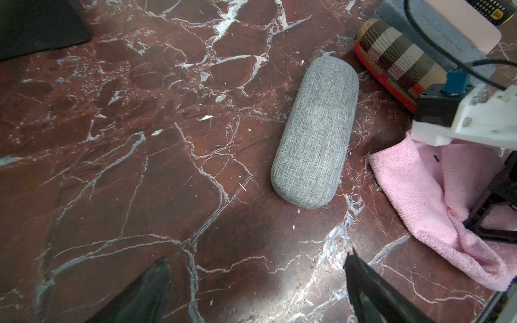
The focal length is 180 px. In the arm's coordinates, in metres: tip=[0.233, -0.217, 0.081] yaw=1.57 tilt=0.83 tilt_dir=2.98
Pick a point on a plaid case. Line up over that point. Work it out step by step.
Plaid case: at (399, 64)
Spot straight below the gripper: (244, 249)
Error right in the picture ≈ 0.173 m
Error up in the picture ≈ 0.183 m
Picture right, in the arm's axes = (cos(yaw), sin(yaw)) = (cos(1.57), sin(1.57)) = (0.001, 1.000)
Picture up, in the arm's axes = (-sin(yaw), cos(yaw)) = (-1.000, 0.001)
Move = error right × picture right + error up × picture up = 0.173 × (0.001, 1.000) + 0.183 × (-1.000, 0.001) = (-0.183, 0.173) m
New position = tip + move = (0.233, -0.217) + (-0.183, 0.173) = (0.050, -0.044) m
Length of the move = √((-0.183)² + 0.173²) = 0.252 m
Already lined up (within 0.02 m)? 0.252 ≥ 0.02, so no
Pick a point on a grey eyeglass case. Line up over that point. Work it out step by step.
Grey eyeglass case: at (313, 148)
Spot straight below the gripper: (244, 249)
Error right in the picture ≈ 0.057 m
Error up in the picture ≈ 0.079 m
Picture right, in the arm's axes = (cos(yaw), sin(yaw)) = (cos(1.57), sin(1.57)) = (0.001, 1.000)
Picture up, in the arm's axes = (-sin(yaw), cos(yaw)) = (-1.000, 0.001)
Move = error right × picture right + error up × picture up = 0.057 × (0.001, 1.000) + 0.079 × (-1.000, 0.001) = (-0.079, 0.057) m
New position = tip + move = (0.233, -0.217) + (-0.079, 0.057) = (0.154, -0.160) m
Length of the move = √((-0.079)² + 0.057²) = 0.097 m
Already lined up (within 0.02 m)? 0.097 ≥ 0.02, so no
